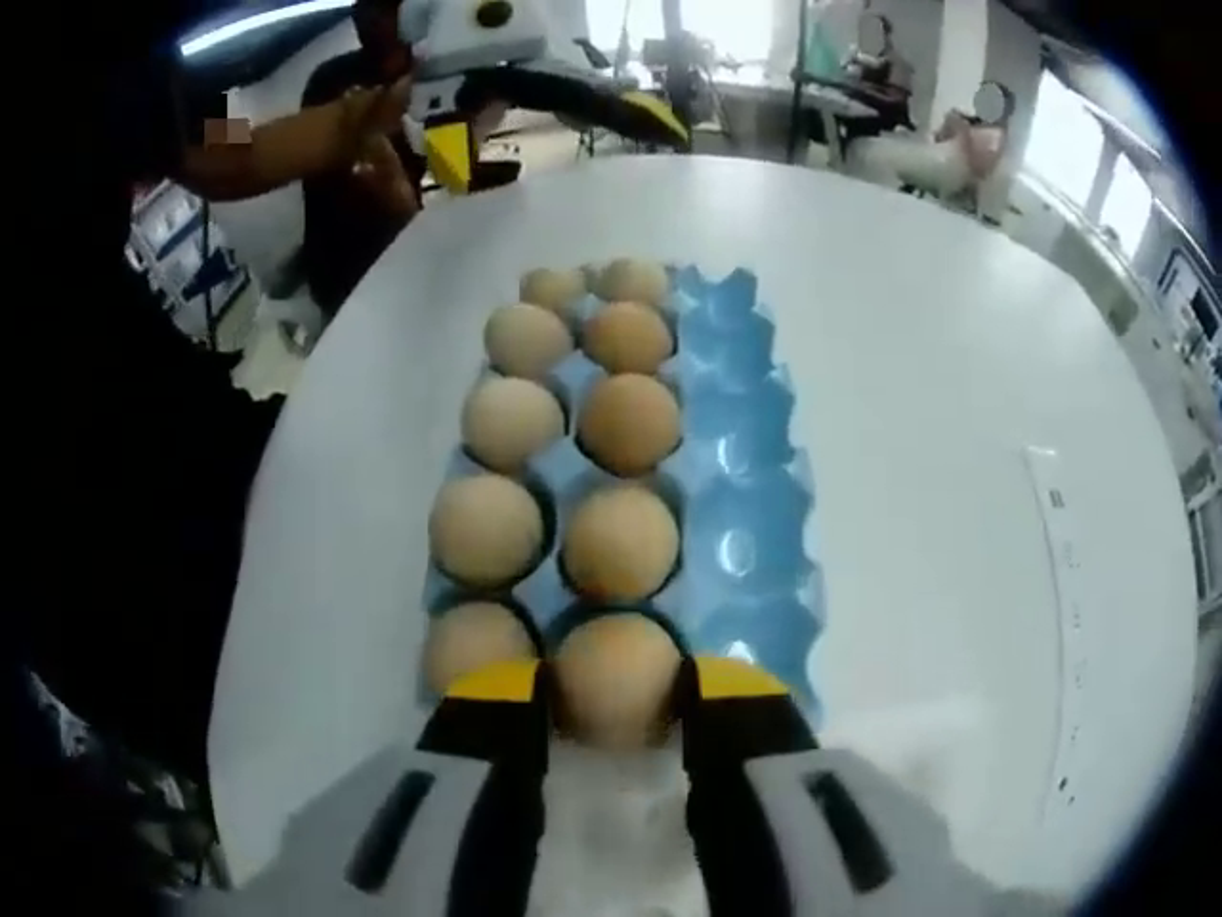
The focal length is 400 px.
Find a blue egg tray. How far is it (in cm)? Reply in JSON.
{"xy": [739, 597], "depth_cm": 13.3}
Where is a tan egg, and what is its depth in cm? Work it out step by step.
Pixel: (621, 535)
Endpoints: (620, 484), (620, 600)
Size in the image = 600 - 484 = 116 px
Physical size ≈ 3.8 cm
Depth = focal length · physical size / size in the image = 400 · 3.8 / 116 = 13.1 cm
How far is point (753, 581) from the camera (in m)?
0.14
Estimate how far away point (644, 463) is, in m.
0.14
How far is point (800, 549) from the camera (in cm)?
13.7
